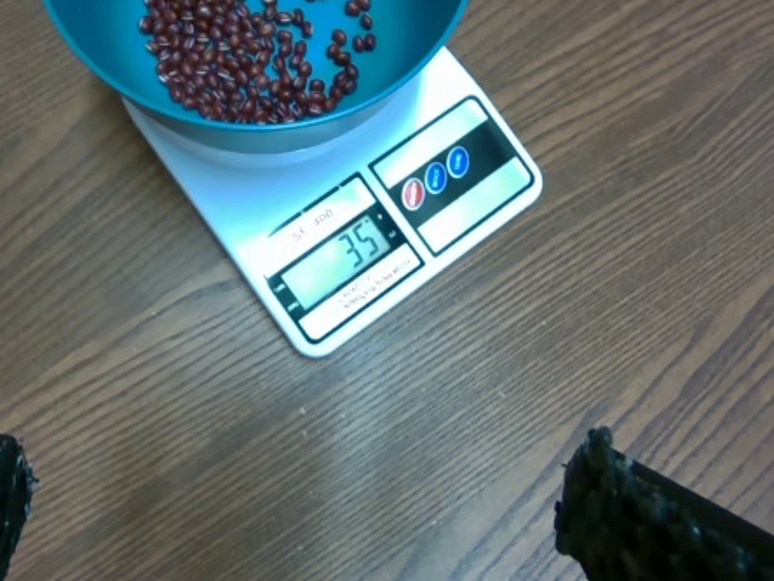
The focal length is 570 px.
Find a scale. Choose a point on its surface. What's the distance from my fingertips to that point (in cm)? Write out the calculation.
Where the fingertips would meet: pixel (300, 469), depth ≈ 9.5 cm
Scale: pixel (344, 220), depth ≈ 27.2 cm
Forward = object depth - fingertip depth = 27.2 - 9.5 = 17.7 cm
Right of the fingertips ≈ 1.9 cm
Down from the fingertips ≈ -5.7 cm
Total distance = √(forward² + right² + down²) = √(17.7² + 1.9² + (-5.7)²) = 18.7 cm
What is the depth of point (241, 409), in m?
0.273
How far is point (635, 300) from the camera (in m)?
0.289
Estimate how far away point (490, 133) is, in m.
0.284
